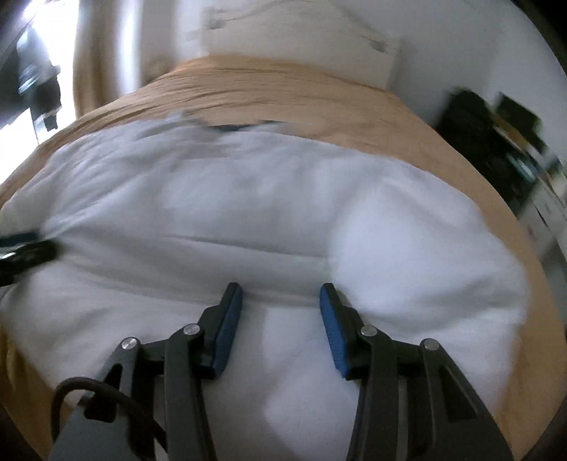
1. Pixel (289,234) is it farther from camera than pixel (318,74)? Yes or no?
no
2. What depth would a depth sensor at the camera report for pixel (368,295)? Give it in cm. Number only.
11.1
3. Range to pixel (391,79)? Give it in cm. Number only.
119.1
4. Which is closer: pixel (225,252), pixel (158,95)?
pixel (225,252)
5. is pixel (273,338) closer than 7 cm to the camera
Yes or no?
no
